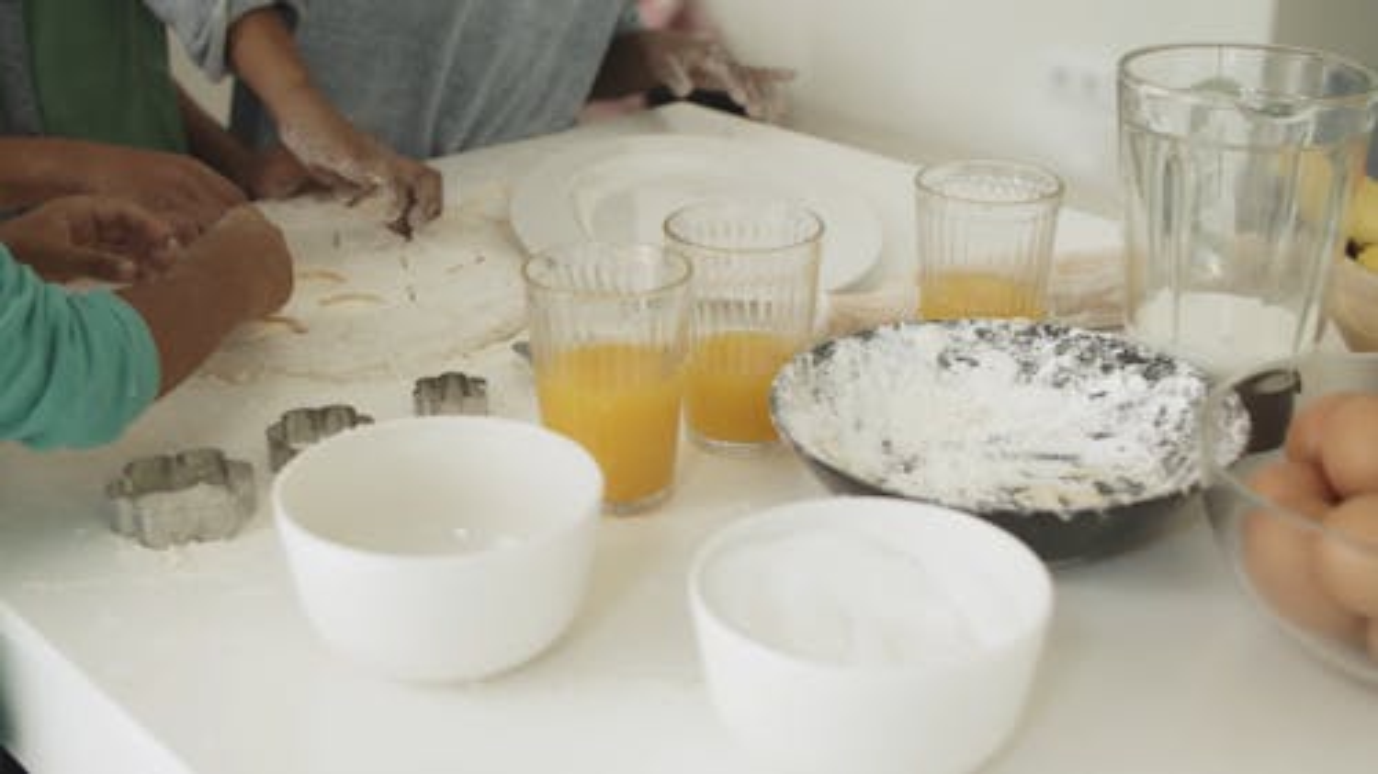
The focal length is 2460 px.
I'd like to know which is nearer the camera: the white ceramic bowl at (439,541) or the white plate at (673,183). the white ceramic bowl
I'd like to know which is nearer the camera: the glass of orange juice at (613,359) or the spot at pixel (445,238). the glass of orange juice at (613,359)
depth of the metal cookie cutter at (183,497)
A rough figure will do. 112 centimeters
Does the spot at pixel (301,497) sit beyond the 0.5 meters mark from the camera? yes
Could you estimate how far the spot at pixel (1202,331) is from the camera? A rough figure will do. 122 centimeters
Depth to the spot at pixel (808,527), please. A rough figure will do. 102 centimeters
